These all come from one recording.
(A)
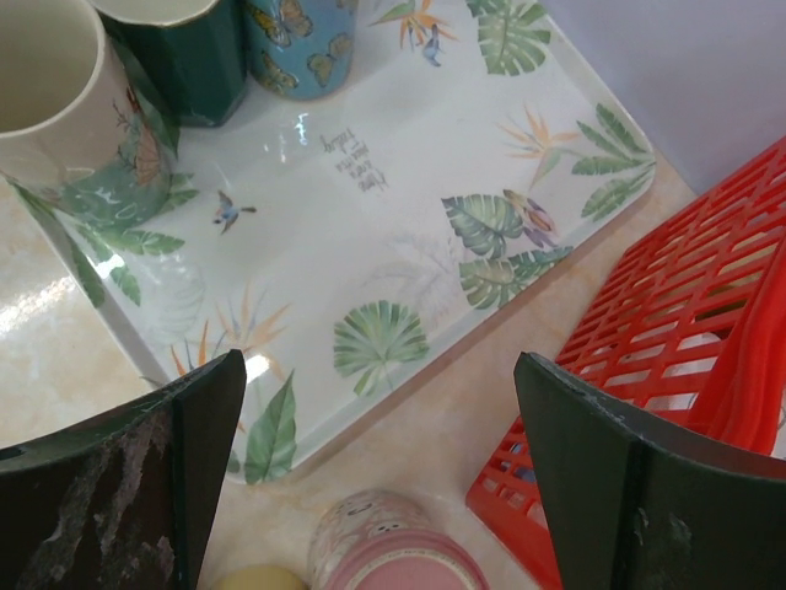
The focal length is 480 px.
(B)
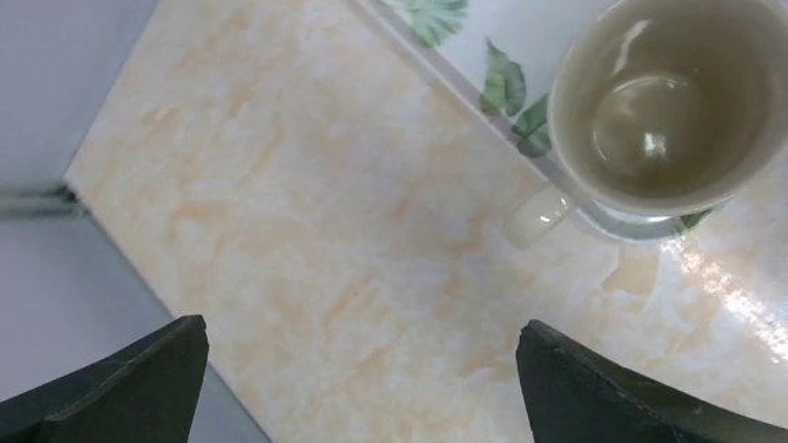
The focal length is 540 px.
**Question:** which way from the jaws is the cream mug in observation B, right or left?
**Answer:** right

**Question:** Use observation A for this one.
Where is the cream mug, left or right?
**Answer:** left

